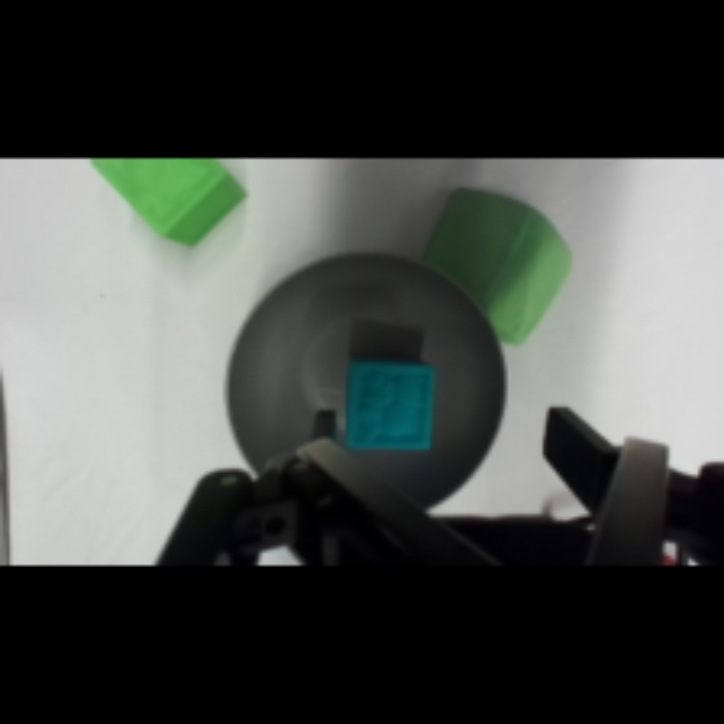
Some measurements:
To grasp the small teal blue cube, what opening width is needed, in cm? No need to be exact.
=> 5
